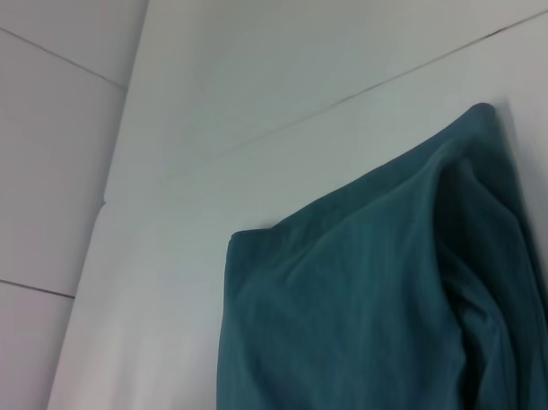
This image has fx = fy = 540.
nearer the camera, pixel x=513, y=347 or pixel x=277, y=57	pixel x=513, y=347
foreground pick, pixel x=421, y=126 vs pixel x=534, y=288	pixel x=534, y=288
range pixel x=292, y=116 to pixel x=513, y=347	33 cm
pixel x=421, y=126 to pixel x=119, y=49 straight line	81 cm
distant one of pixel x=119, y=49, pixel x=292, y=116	pixel x=119, y=49
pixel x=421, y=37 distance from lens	45 cm
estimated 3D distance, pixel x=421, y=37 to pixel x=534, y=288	24 cm
